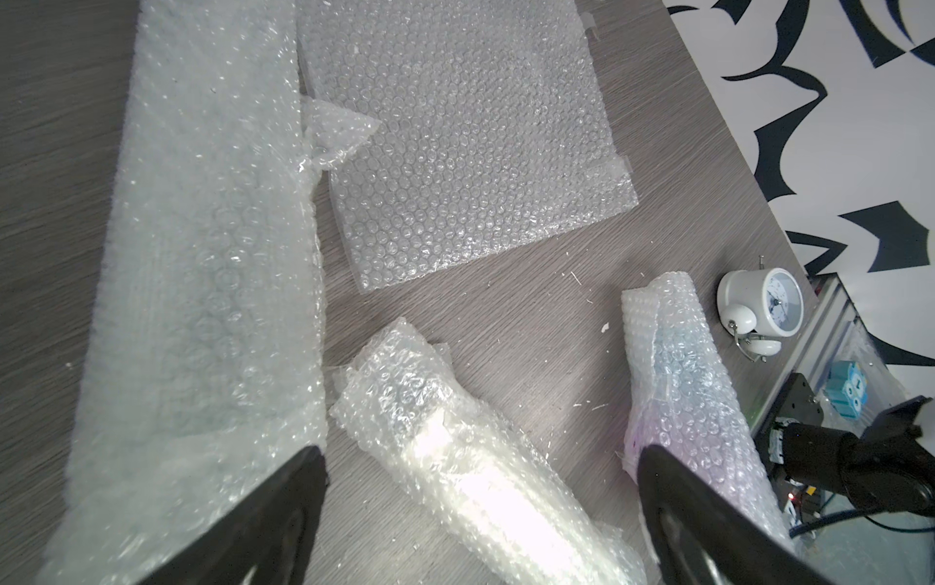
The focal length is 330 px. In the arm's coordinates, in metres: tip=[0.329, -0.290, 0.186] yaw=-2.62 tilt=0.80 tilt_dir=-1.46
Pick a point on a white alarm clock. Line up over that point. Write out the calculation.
White alarm clock: pixel (761, 307)
Where the gripper would land: (406, 416)
Gap right in the picture ≈ 0.388 m
Gap up in the picture ≈ 0.087 m
Picture right, in the arm's axes = (cos(yaw), sin(yaw)) = (cos(-2.62), sin(-2.62)) = (-0.867, -0.498)
Picture up, in the arm's axes = (-sin(yaw), cos(yaw)) = (0.498, -0.867)
Move = gap right × picture right + gap up × picture up = 0.388 × (-0.867, -0.498) + 0.087 × (0.498, -0.867) = (-0.293, -0.269) m
Target = tip + move = (0.329, -0.290) + (-0.293, -0.269) = (0.036, -0.559) m
Length of the move = √((-0.293)² + (-0.269)²) = 0.398 m
Already lined up (within 0.02 m)? 0.398 ≥ 0.02, so no
